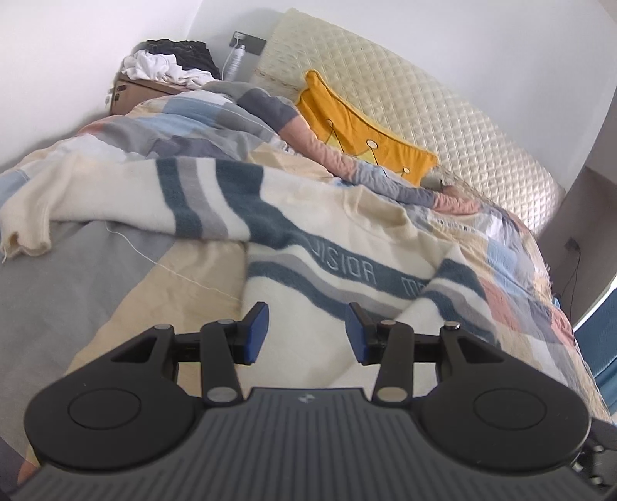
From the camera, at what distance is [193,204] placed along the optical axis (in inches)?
14.97

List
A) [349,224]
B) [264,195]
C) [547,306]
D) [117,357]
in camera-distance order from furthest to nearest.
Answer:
[547,306]
[349,224]
[264,195]
[117,357]

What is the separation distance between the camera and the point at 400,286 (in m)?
0.48

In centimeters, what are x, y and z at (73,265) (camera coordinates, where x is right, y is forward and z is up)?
(-23.2, 21.3, -2.3)

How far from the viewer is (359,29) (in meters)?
1.09

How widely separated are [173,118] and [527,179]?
1653mm

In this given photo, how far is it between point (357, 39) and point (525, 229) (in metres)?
1.20

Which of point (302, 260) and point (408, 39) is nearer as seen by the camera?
point (302, 260)

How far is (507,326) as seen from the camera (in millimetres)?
581

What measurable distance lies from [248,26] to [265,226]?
4.211 feet

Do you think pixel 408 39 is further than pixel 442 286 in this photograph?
Yes

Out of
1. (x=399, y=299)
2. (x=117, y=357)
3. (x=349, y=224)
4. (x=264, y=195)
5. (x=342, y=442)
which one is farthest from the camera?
(x=349, y=224)

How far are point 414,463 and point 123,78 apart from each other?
1.30m

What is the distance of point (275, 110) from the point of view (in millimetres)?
763

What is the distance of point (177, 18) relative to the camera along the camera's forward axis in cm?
96.4

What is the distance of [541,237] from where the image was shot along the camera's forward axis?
55.67 inches

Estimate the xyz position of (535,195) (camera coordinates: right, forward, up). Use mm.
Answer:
(1282, 1263, 266)

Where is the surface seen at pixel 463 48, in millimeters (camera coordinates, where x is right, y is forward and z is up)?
(773, 1060, 971)

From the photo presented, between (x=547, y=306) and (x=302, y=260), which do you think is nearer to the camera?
(x=302, y=260)

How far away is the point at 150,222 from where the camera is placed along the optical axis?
32.1cm

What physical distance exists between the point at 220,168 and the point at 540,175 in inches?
64.56

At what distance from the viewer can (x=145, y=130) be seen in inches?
19.10

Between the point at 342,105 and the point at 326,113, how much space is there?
10.4cm
